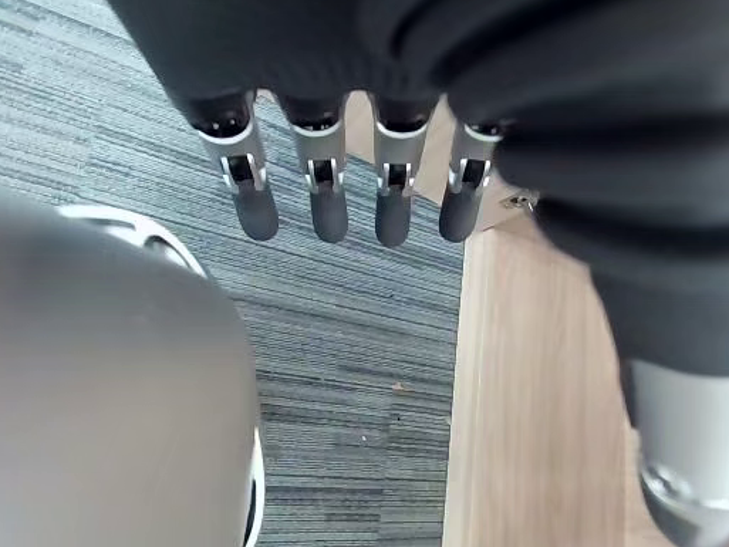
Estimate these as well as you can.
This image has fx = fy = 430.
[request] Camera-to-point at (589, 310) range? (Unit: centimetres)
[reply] About 81.1 cm.
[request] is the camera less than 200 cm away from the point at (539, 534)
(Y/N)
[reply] Y
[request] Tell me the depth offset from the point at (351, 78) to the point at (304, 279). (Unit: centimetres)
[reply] About 59.7 cm further away.
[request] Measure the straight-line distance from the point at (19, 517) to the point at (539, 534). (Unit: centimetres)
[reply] I get 77.7 cm.
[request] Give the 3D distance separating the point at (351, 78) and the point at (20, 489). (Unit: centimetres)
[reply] My estimate is 9.3 cm.
